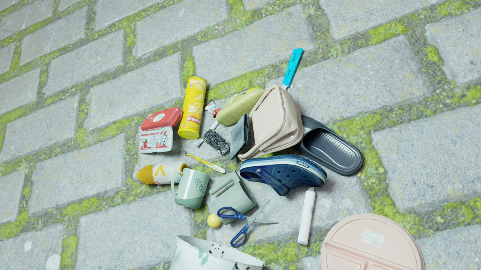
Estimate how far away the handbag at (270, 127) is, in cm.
100.2
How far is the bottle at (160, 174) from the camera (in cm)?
111.5
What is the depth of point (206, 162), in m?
1.097
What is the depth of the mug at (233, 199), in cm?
97.9
